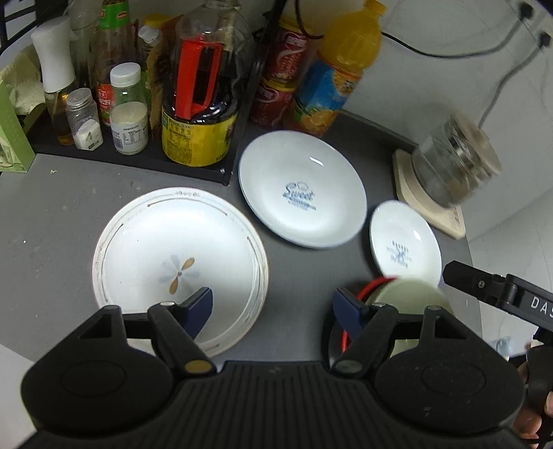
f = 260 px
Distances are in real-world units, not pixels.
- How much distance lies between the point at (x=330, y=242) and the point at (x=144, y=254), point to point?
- 24.1 cm
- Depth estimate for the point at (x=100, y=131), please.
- 29.3 cm
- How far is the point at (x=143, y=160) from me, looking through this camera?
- 31.6 cm
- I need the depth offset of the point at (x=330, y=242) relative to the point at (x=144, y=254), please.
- 6.9 cm
